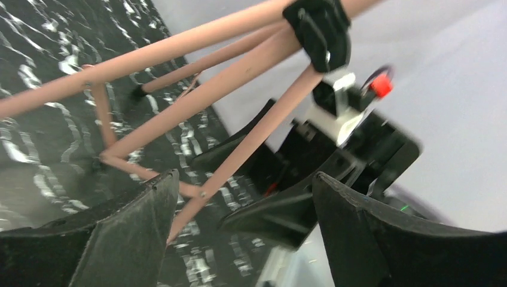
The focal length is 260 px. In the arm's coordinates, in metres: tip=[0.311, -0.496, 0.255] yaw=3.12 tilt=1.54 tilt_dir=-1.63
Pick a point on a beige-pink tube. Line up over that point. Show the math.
Beige-pink tube: at (261, 15)
Going straight down, the gripper lands at: (70, 247)
Gap right in the image ≈ -0.038 m, after correcting for the viewing angle (in raw pixels, the point is right of the landing spot)
Gap up in the image ≈ 0.077 m
Image right, in the arm's axes = (cos(yaw), sin(yaw)) = (cos(3.12), sin(3.12)) = (-1.000, 0.022)
Image up, in the arm's axes = (-sin(yaw), cos(yaw)) = (-0.022, -1.000)
Move = gap right × image right + gap up × image up = -0.038 × (-1.000, 0.022) + 0.077 × (-0.022, -1.000) = (0.036, -0.078) m
Goal = tip + move = (0.311, -0.496) + (0.036, -0.078) = (0.347, -0.574) m
Length of the move = √(0.036² + (-0.078)²) = 0.086 m
Lined up before the move (within 0.02 m)? 0.086 ≥ 0.02, so no
